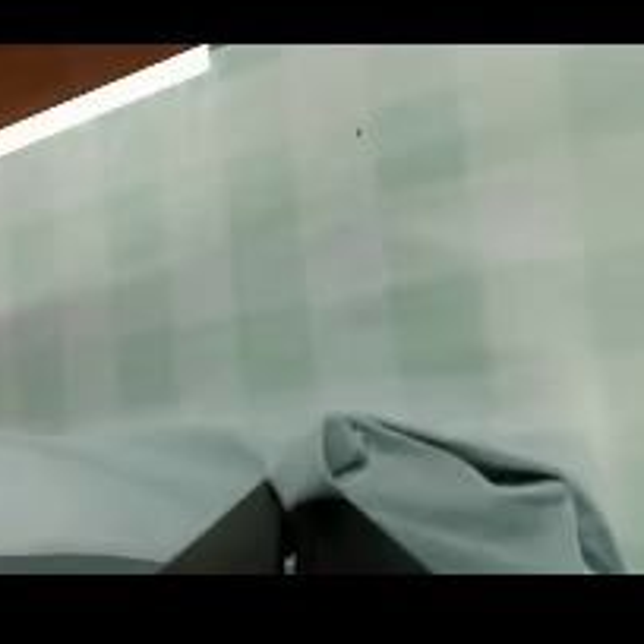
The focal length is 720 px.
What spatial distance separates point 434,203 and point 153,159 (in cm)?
16.2

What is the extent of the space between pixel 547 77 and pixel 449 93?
4.0cm

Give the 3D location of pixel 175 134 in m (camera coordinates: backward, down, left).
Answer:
(-0.383, -0.099, 0.078)

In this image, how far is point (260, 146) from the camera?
0.358 meters

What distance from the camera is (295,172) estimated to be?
1.140 feet

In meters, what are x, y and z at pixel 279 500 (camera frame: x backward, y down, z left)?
(-0.170, 0.042, 0.010)

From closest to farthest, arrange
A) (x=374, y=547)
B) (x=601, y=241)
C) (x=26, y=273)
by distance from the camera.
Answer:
1. (x=374, y=547)
2. (x=601, y=241)
3. (x=26, y=273)

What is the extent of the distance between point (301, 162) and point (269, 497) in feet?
0.693

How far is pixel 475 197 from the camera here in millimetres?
306

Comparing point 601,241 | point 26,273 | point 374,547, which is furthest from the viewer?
point 26,273

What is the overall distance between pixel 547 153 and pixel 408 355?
0.322ft

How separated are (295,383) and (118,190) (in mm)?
154

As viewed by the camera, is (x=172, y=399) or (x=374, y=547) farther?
(x=172, y=399)

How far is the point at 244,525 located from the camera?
0.496 ft

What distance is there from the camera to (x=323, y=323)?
0.335 m

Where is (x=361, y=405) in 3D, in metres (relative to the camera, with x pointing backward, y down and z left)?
(-0.323, 0.037, -0.018)

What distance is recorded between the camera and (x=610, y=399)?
0.907 feet

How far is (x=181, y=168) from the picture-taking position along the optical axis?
0.379 metres

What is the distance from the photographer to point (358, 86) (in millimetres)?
335

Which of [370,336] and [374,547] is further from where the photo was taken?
[370,336]

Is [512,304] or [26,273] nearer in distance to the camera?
[512,304]

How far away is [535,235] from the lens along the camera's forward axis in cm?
29.3
